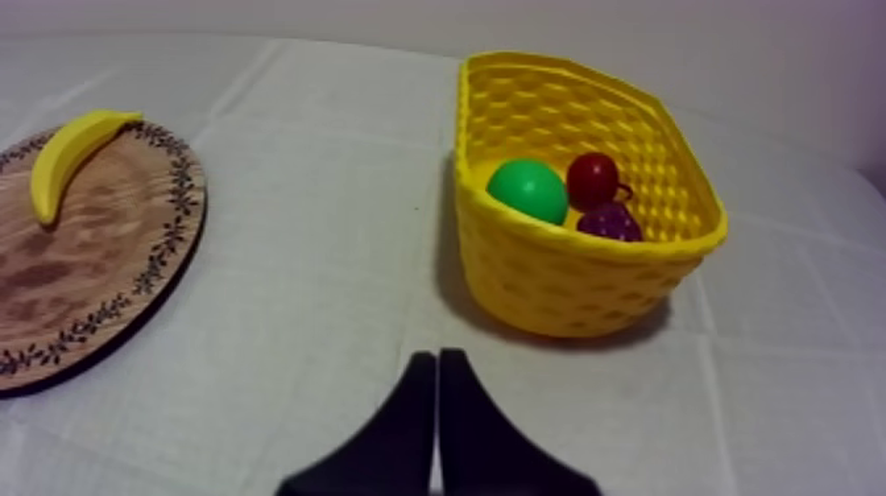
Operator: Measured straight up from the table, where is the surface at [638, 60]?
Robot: around 4.9 cm
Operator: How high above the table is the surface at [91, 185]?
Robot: around 0.0 cm
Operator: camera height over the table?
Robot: around 26.8 cm
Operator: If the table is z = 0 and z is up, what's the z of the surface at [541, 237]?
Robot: around 9.9 cm
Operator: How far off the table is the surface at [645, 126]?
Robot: around 7.7 cm
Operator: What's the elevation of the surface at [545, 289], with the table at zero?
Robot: around 5.6 cm
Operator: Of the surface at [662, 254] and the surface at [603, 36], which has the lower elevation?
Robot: the surface at [603, 36]
